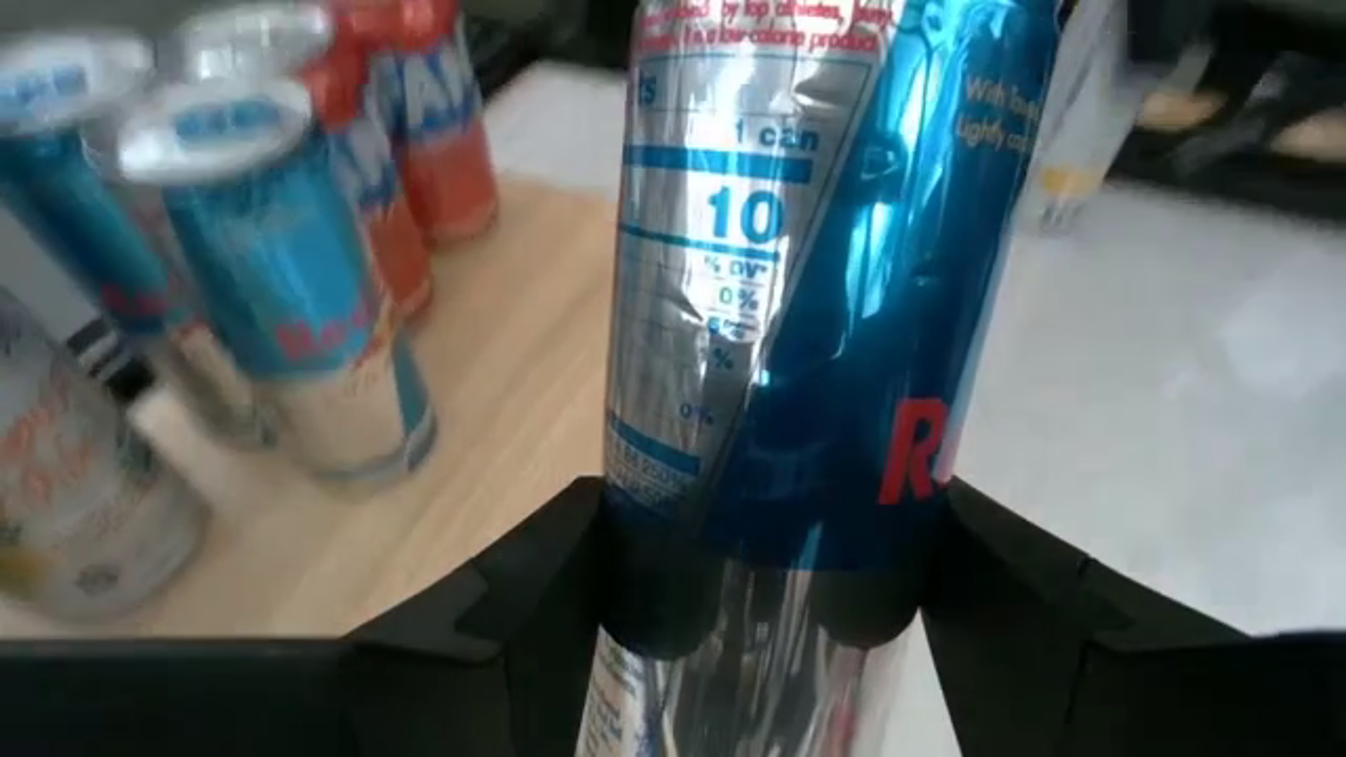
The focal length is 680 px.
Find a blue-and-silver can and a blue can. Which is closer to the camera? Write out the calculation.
Blue-and-silver can: at (833, 118), depth ≈ 6.6 cm
Blue can: at (221, 144), depth ≈ 15.8 cm
Compare the depths: 6.6 < 15.8
Closer: blue-and-silver can
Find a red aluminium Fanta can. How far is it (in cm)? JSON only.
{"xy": [409, 30], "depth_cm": 25.8}
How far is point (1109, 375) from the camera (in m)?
0.35
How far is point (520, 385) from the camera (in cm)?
28.0
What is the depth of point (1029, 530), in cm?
8.3
